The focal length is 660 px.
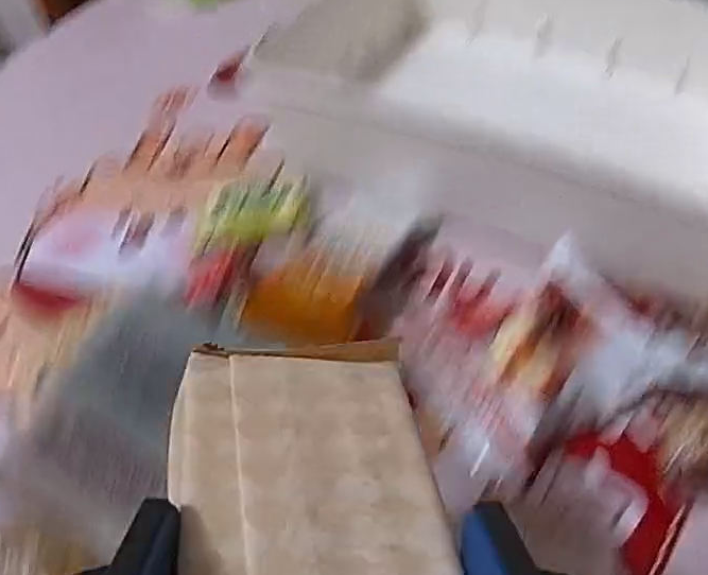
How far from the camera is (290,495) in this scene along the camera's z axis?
0.11 meters

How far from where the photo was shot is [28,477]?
233 millimetres

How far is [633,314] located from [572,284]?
0.113 ft

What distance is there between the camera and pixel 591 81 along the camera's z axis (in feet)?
1.56

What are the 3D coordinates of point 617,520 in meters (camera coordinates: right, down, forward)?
(0.120, 0.102, 0.261)

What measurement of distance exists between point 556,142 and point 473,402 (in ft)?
0.77

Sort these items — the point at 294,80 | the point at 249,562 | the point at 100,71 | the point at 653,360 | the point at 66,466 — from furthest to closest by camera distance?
the point at 100,71
the point at 294,80
the point at 653,360
the point at 66,466
the point at 249,562

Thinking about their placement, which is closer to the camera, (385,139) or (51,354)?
(51,354)

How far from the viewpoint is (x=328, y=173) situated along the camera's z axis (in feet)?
1.30

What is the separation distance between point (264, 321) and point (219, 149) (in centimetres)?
20.1

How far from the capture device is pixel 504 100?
462mm

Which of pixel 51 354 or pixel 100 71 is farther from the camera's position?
pixel 100 71

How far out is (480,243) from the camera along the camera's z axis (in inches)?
14.65

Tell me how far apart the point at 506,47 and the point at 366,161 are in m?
0.23

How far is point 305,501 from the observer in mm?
107

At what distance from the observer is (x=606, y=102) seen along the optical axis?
45.8 centimetres

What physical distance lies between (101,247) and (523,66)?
1.147 feet

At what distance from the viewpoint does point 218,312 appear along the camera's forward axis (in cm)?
30.6

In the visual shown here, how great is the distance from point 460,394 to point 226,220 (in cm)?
18.3

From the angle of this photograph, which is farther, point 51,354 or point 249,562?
point 51,354

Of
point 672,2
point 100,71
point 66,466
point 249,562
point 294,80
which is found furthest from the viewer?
point 100,71

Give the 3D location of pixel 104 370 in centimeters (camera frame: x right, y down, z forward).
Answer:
(-10.7, 3.5, 26.4)

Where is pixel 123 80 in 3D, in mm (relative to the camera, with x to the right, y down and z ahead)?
(-204, -191, 540)
